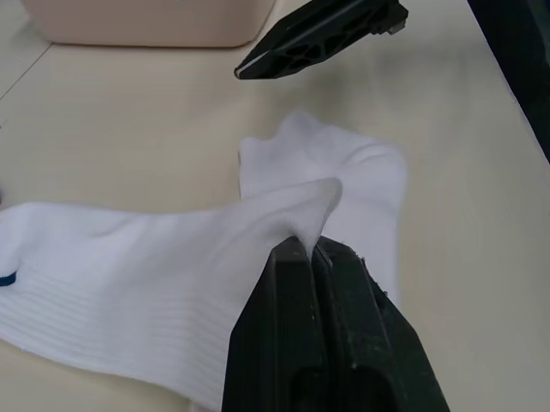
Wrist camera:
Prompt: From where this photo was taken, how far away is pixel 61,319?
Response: 16.9 centimeters.

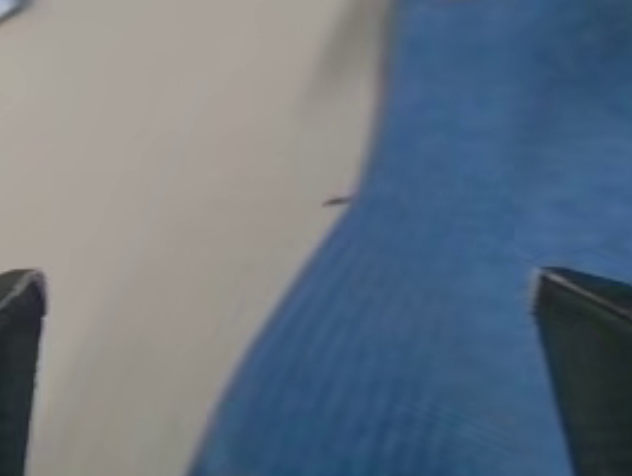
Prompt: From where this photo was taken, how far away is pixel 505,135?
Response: 23.2 centimeters.

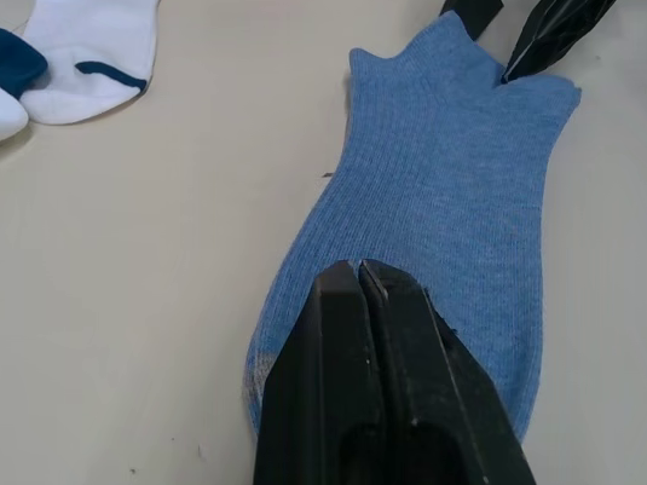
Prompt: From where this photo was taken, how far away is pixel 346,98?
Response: 22.6 centimeters.

